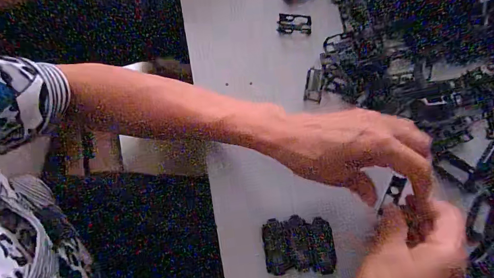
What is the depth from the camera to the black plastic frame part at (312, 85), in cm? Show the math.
Edge pixels: (316, 68), (311, 101)
Physical size across the view ≈ 3.7 cm
Size in the image = √((316 − 311)² + (101 − 68)²) = 33 px
Focal length ≈ 320 px
Depth = focal length × physical size ÷ size in the image = 320 × 3.7 ÷ 33 = 35.9 cm
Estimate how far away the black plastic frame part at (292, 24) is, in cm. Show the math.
Edge pixels: (276, 23), (311, 25)
Physical size across the view ≈ 4.1 cm
Size in the image = √((311 − 276)² + (25 − 23)²) = 35 px
Depth = focal length × physical size ÷ size in the image = 320 × 4.1 ÷ 35 = 37.5 cm
